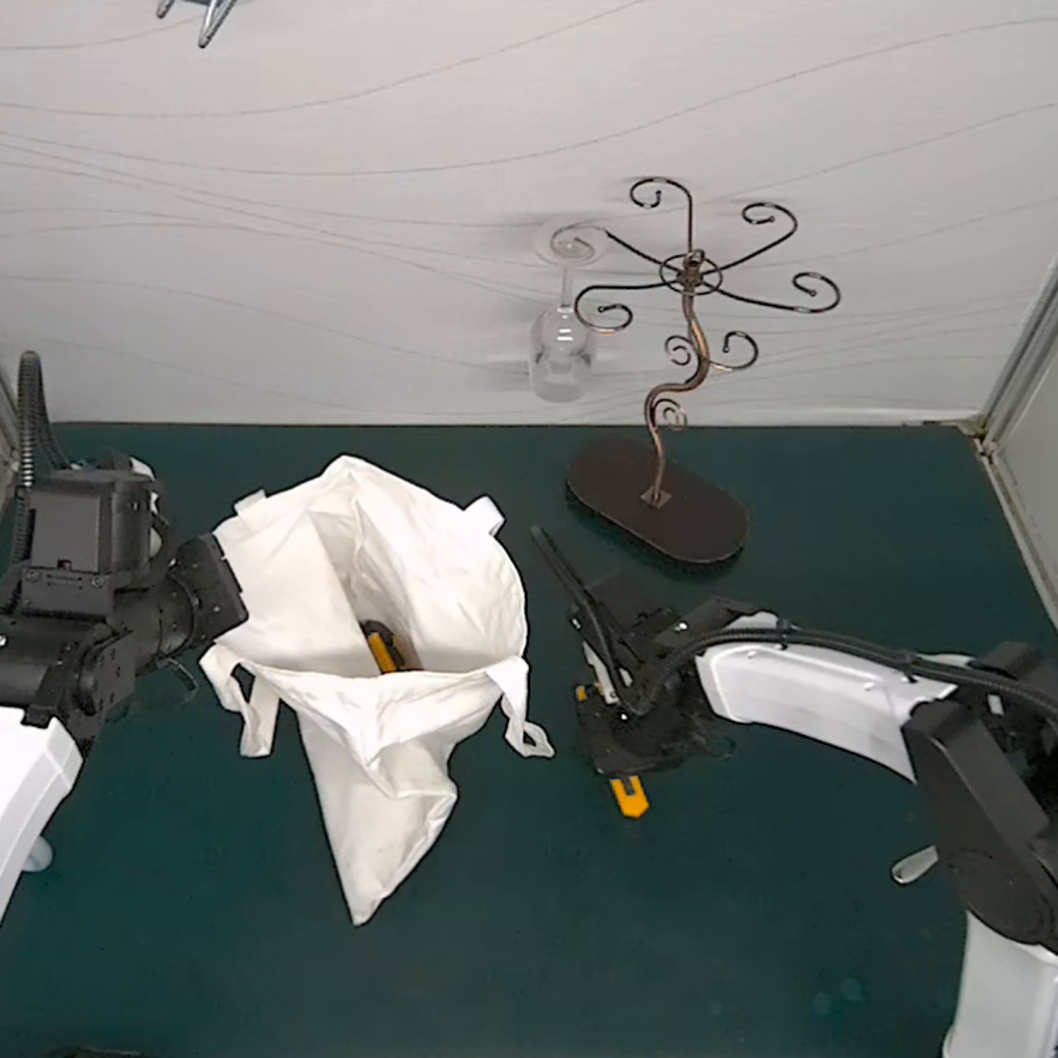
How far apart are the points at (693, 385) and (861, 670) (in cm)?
45.8
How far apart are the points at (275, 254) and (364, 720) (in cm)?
58.7
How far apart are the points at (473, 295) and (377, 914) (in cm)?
62.9
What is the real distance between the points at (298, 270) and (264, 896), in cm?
64.0
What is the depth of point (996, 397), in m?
1.235
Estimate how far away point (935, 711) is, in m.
0.528
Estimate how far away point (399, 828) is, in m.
0.854
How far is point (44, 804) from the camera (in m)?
0.497
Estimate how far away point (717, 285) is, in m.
0.919
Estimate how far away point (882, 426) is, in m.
1.275
